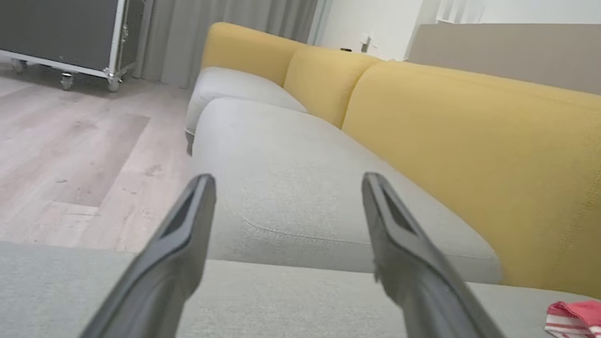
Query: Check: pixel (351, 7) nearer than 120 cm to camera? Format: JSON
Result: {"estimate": false}
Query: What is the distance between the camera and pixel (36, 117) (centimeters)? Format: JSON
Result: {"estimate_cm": 162.0}
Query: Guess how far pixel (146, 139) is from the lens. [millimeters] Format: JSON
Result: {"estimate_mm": 1762}
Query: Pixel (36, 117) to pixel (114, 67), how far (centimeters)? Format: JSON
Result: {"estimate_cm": 69.4}
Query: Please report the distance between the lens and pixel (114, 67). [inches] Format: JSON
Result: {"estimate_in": 86.5}
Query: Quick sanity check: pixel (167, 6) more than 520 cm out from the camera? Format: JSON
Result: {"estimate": false}
